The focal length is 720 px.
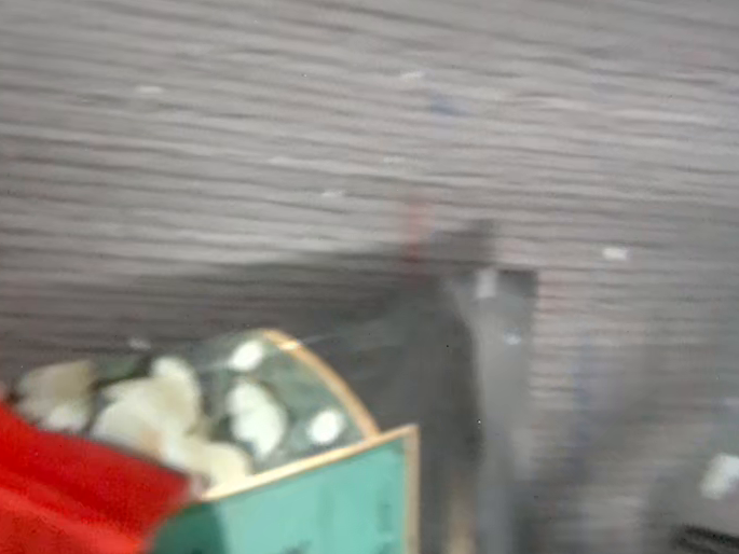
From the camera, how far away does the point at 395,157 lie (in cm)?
11.3

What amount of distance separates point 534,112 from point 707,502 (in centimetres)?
7.8

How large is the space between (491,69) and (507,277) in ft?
0.10

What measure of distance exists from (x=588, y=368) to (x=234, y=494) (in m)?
0.07

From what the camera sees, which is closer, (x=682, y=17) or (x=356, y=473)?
(x=356, y=473)

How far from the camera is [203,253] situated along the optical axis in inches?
3.96

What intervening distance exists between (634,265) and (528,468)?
0.04 m

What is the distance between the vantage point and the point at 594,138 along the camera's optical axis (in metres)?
0.13

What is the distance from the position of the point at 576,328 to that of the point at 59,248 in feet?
0.28

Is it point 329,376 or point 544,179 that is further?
point 544,179

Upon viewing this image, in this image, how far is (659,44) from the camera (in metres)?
0.13

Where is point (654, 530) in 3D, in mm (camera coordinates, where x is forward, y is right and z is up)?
(151, 48, -42)

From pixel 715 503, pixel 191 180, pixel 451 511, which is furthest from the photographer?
pixel 715 503

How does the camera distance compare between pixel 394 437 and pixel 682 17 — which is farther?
pixel 682 17

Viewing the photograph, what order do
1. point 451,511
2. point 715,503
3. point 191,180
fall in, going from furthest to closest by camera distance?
point 715,503 > point 451,511 > point 191,180

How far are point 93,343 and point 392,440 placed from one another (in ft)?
0.15

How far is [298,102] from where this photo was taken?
0.10 metres

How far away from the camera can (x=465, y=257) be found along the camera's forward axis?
4.79 inches

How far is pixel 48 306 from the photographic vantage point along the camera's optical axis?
0.299ft

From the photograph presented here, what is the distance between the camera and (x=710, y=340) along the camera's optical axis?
0.15m

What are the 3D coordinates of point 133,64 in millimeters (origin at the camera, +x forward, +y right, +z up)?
(91, -32, 27)

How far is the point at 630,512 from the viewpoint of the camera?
147 millimetres

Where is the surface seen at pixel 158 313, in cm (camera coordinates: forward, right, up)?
(9.9, -3.0, -0.5)
